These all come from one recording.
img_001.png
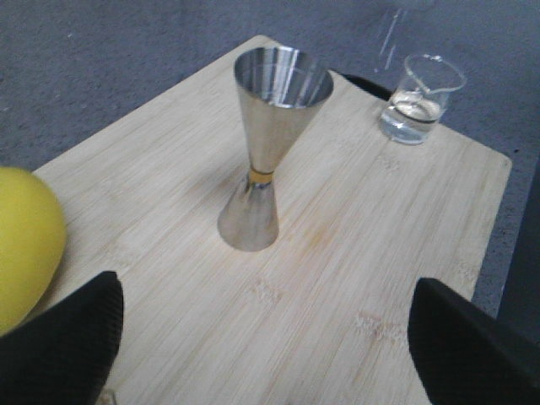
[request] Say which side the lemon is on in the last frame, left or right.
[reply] Left
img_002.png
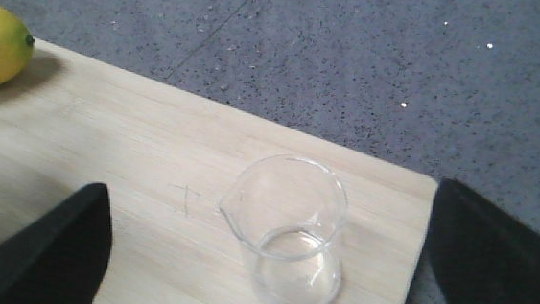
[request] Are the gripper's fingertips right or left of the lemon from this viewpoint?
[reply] Right
